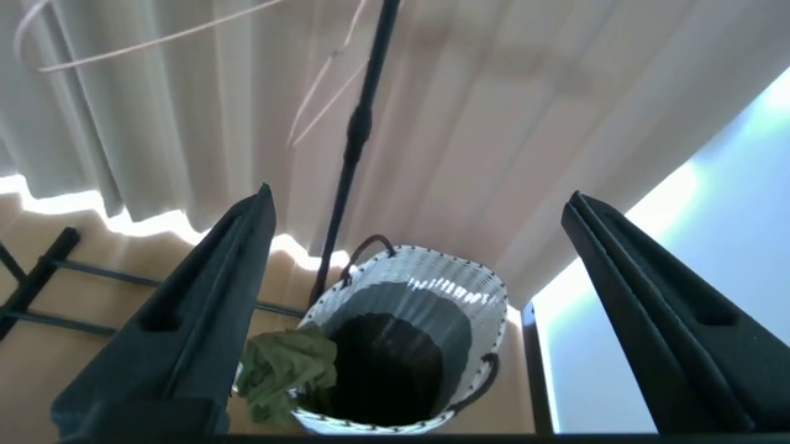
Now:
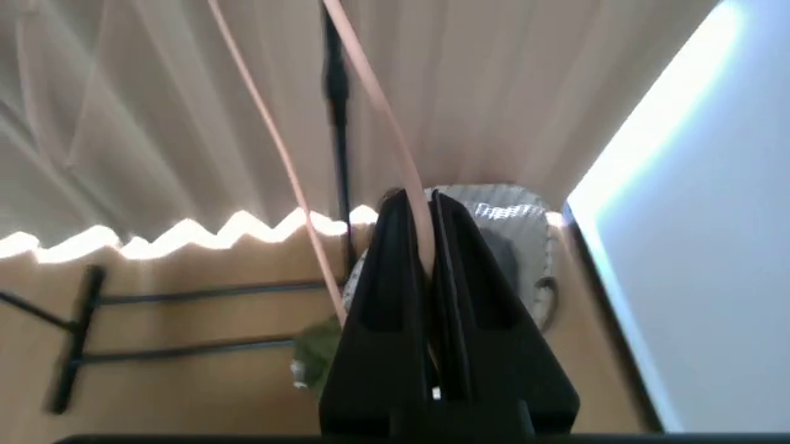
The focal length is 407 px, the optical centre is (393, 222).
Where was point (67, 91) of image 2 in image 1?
[126, 68]
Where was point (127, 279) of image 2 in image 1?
[100, 250]
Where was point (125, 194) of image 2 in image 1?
[133, 171]
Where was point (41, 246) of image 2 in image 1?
[32, 193]
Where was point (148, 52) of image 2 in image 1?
[209, 59]
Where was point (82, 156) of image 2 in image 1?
[112, 124]
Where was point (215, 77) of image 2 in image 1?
[256, 96]
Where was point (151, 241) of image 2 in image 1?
[137, 220]
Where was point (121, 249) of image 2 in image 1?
[106, 219]
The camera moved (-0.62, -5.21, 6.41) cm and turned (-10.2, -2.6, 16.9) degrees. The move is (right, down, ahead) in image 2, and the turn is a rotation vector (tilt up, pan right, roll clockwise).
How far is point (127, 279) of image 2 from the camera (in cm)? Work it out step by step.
In image 1: (100, 250)
Lens distortion: small
Without the rotation = (100, 250) rotated by (10.2, 2.6, -16.9) degrees = (140, 257)
Shift in y = 257 - 279 = -22 px
Pixels from centre = 257 - 222 = 35 px
Depth = (focal length * move down - pixels from centre * move ahead) / shift = (407 * (-5.21) - 35 * 6.41) / (-22) = (-2120.47 - 224.35) / (-22) = -2344.82 / (-22) = 106.6 cm
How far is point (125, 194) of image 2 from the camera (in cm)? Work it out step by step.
In image 1: (133, 171)
Lens distortion: small
Without the rotation = (133, 171) rotated by (10.2, 2.6, -16.9) degrees = (139, 175)
Shift in y = 175 - 194 = -19 px
Pixels from centre = 175 - 222 = -47 px
Depth = (focal length * move down - pixels from centre * move ahead) / shift = (407 * (-5.21) - (-47) * 6.41) / (-19) = (-2120.47 - (-301.27)) / (-19) = -1819.2 / (-19) = 95.7 cm
